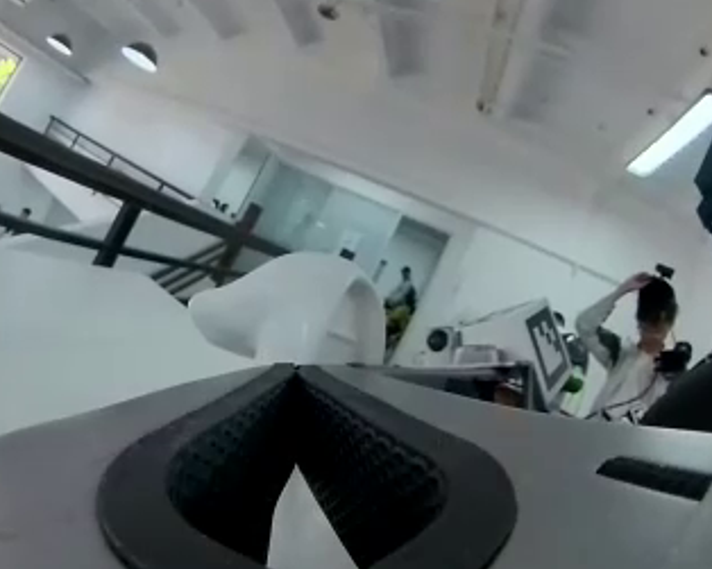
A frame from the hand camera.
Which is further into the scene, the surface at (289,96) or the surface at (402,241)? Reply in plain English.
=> Farther: the surface at (402,241)
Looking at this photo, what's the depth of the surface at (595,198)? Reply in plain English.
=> Roughly 3.82 metres from the viewpoint.
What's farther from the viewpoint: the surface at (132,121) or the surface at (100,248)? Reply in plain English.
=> It would be the surface at (132,121).
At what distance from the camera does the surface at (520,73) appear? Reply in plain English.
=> It's roughly 3.03 metres from the lens.
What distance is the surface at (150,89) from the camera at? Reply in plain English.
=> 4.87 metres from the camera.
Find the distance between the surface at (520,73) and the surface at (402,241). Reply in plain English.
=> My estimate is 3.58 metres.
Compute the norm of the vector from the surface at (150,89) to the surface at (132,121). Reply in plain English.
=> ~0.71 metres
